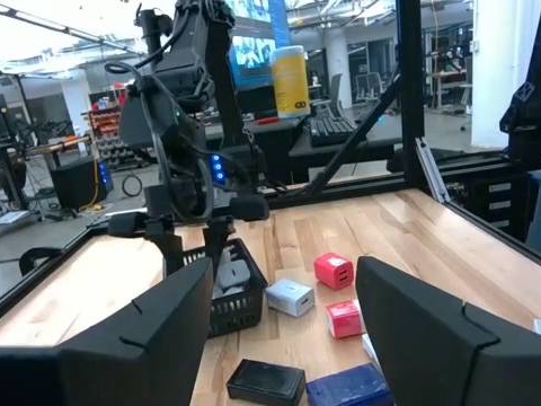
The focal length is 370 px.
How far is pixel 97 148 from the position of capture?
4335 millimetres

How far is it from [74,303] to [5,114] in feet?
12.875

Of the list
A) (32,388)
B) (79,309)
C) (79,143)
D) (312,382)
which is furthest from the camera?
(79,143)

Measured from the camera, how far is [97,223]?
0.791 metres

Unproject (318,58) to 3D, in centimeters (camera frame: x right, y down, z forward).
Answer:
(53.2, -162.6, 413.4)

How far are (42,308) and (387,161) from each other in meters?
0.742

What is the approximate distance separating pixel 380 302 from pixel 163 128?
11.66 inches

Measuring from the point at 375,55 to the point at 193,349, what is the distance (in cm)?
450.2

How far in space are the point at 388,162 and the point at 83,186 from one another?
349.8cm

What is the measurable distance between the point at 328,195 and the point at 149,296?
70.7 cm

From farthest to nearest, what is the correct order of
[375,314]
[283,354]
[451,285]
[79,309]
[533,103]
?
1. [533,103]
2. [79,309]
3. [451,285]
4. [283,354]
5. [375,314]

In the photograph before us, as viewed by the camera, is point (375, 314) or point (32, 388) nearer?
point (32, 388)

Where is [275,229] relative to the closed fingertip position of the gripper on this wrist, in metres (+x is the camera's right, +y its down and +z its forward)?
(0.004, 0.029, 0.563)

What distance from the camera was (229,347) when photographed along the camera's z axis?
382 millimetres

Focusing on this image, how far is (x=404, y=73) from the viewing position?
695 mm

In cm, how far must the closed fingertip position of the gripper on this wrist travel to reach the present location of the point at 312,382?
23.7

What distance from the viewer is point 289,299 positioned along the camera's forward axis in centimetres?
41.7

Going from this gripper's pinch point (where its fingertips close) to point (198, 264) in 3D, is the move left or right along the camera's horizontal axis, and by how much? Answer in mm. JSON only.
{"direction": "left", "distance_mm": 24}

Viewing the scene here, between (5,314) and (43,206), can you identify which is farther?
(43,206)

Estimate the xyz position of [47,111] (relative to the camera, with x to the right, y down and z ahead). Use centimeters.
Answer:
(-272.5, -112.4, 431.7)

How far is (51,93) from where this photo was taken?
14.099ft

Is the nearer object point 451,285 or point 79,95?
point 451,285

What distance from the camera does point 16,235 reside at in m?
3.200

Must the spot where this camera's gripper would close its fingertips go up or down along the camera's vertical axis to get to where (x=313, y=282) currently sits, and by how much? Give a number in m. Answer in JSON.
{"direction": "down", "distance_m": 0.085}

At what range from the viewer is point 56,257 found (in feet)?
2.168

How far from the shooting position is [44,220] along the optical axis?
138.99 inches

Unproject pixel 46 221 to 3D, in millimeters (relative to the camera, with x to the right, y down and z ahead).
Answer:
(-2212, 184, 3481)
